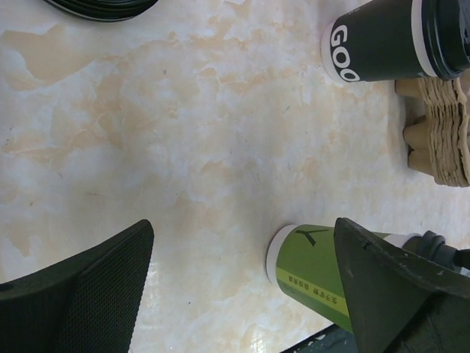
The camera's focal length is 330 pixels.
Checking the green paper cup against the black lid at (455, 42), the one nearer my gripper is the green paper cup.
